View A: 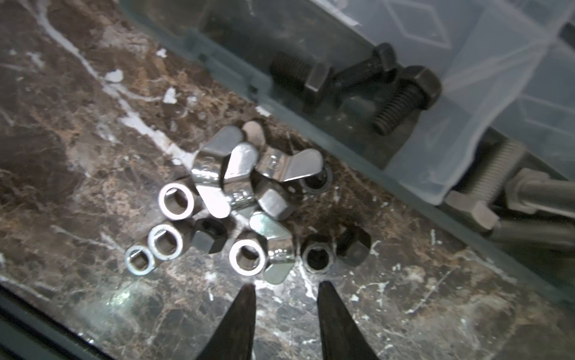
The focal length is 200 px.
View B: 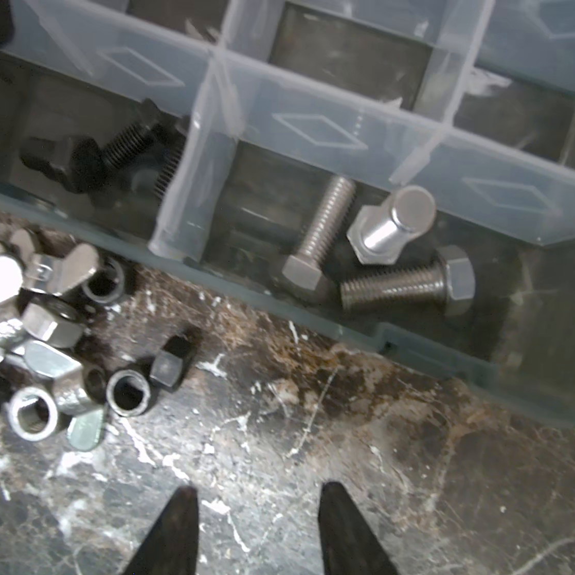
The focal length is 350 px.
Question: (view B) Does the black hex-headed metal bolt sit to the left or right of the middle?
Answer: left

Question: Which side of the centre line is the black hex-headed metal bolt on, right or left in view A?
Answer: right

